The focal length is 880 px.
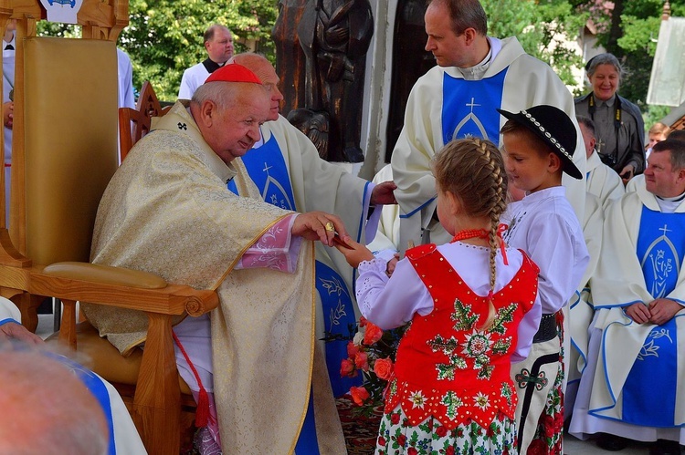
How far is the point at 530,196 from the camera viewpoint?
2613 mm

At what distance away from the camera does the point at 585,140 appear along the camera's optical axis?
4945 millimetres

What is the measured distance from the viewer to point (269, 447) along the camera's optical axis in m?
2.96

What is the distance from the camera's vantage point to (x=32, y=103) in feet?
9.80

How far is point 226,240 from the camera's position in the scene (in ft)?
9.37

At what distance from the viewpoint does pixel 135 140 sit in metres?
3.41

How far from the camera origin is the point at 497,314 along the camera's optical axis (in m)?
2.20

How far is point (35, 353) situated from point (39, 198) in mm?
2412

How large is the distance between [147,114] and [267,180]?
1.87 feet

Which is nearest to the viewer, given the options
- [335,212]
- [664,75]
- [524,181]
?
[524,181]

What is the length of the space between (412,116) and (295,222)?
1.28 meters

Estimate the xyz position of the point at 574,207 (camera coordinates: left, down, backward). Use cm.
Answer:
(-91, -8, -347)

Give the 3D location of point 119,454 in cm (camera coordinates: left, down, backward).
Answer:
(55, 56, -216)

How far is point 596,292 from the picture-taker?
14.7ft

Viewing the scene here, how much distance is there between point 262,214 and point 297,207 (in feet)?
3.25

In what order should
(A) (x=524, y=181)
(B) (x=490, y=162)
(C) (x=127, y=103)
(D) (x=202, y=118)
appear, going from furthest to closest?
(C) (x=127, y=103) → (D) (x=202, y=118) → (A) (x=524, y=181) → (B) (x=490, y=162)

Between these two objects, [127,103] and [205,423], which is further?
[127,103]

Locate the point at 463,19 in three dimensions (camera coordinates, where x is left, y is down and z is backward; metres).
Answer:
(-0.47, -0.81, -3.44)

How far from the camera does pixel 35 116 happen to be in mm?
2988

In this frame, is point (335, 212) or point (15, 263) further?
point (335, 212)

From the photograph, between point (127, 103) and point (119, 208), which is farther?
point (127, 103)

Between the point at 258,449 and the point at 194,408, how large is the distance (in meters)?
0.26

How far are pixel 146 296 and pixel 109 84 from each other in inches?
38.1
